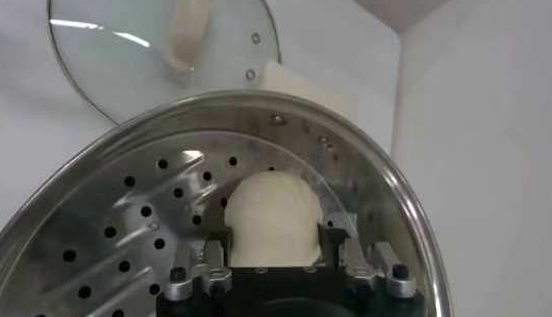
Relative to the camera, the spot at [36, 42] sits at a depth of 33.7 cm.
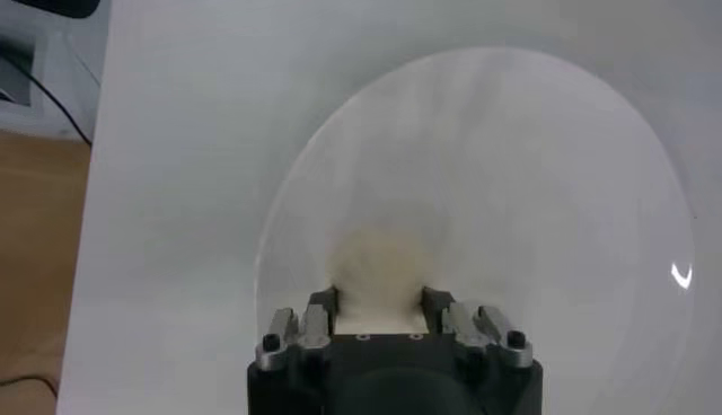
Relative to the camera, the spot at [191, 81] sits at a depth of 22.3 cm.
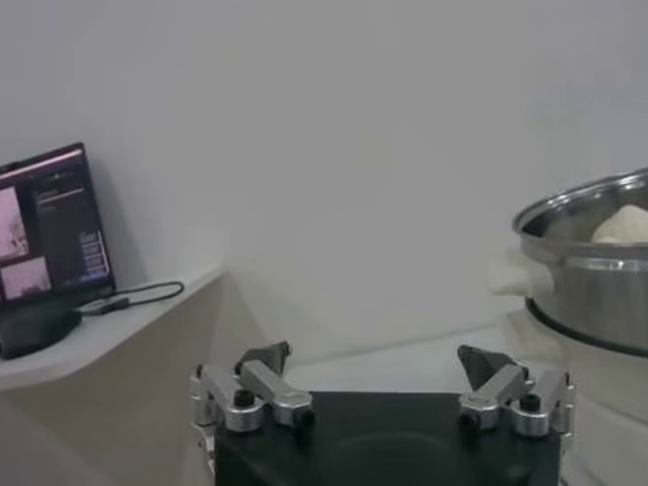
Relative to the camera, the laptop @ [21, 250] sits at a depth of 78.3 cm.
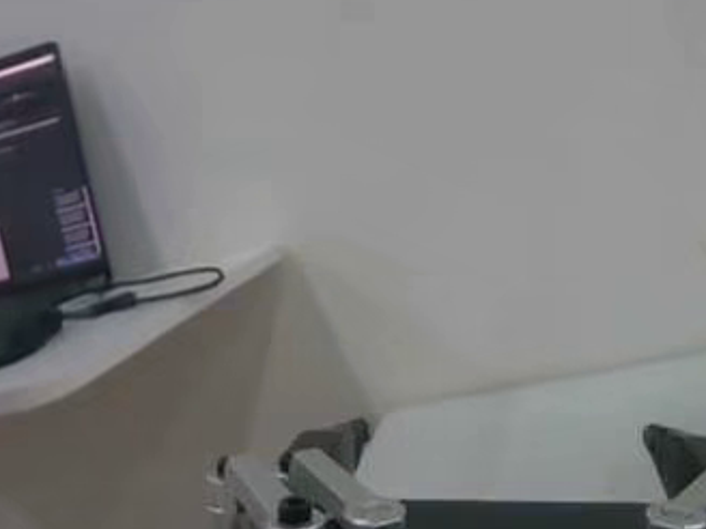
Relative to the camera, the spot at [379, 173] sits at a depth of 72.3 cm.
